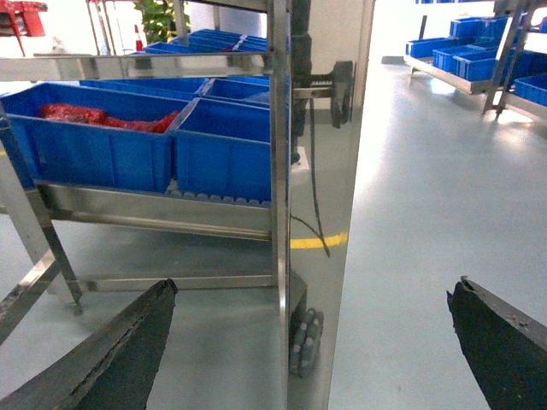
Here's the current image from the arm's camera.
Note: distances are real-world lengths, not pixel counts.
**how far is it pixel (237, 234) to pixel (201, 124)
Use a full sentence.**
Measured in 3D, the distance from pixel (237, 234) to pixel (201, 124) is 16.1 inches.

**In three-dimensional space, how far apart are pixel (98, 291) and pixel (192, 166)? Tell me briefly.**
The straight-line distance between pixel (98, 291) and pixel (192, 166) is 19.0 inches.

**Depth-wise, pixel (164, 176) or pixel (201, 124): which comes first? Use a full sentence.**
Of pixel (164, 176) and pixel (201, 124), nearest the camera position is pixel (164, 176).

